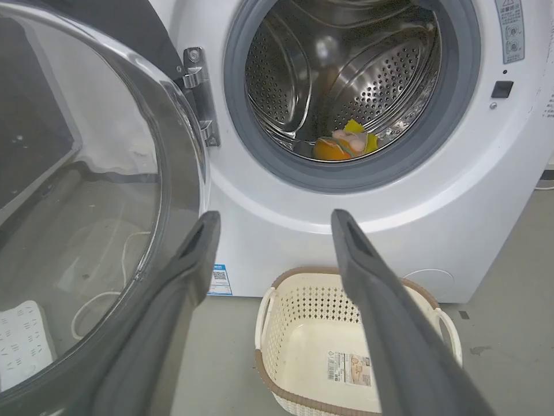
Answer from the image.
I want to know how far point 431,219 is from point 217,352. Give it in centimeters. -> 50.0 centimeters.
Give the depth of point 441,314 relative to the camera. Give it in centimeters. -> 45.8 centimeters.
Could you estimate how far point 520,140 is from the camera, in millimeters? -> 380 millimeters.
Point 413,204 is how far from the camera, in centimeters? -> 48.1 centimeters.
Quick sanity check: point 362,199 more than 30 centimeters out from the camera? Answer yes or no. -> Yes.
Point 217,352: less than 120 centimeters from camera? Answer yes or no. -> Yes.
